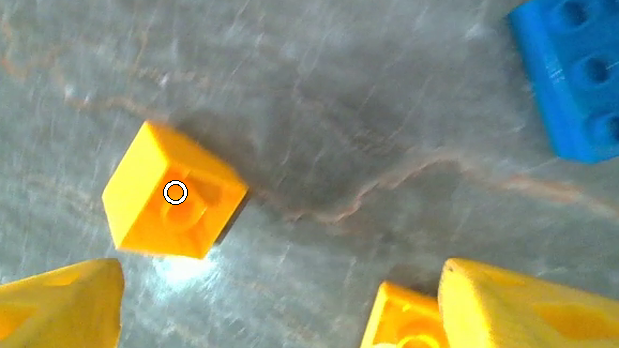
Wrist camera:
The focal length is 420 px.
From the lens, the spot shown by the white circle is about 13.0 cm away.
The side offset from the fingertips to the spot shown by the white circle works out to 3.3 cm to the left.
